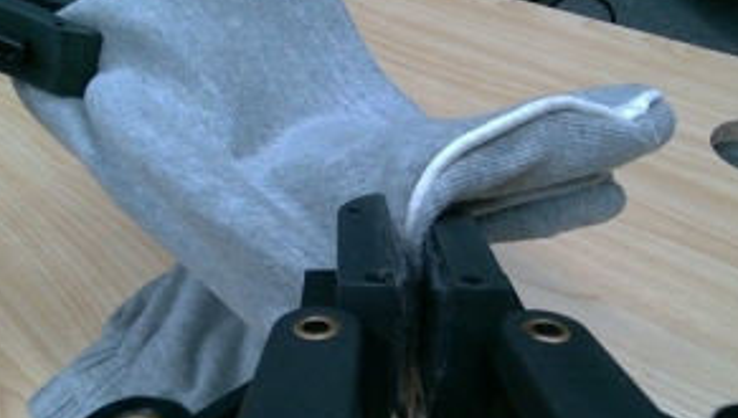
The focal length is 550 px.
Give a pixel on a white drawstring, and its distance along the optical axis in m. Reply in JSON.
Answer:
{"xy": [503, 130], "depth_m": 0.096}

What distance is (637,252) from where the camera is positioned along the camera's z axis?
0.286m

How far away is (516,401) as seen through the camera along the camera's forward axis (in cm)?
6.4

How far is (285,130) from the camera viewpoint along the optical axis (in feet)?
0.594

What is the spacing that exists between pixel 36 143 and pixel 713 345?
0.454 meters

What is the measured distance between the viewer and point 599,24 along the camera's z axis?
0.433 metres

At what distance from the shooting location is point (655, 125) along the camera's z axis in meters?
0.102

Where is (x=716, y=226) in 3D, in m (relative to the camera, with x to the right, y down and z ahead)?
(0.182, 0.009, 0.292)

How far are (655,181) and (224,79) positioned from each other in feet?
0.830

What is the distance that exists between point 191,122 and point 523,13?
36.4cm

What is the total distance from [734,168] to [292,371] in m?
0.337

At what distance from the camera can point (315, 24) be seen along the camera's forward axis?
19.6cm

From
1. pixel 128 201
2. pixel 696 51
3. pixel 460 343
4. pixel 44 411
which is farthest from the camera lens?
pixel 696 51

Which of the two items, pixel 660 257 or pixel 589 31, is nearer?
pixel 660 257

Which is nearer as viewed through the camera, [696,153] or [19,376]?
[19,376]

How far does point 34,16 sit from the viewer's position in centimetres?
16.8

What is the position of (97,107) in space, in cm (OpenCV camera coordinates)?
(-8.5, -3.2, 17.0)

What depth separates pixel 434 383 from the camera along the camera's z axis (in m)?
0.080
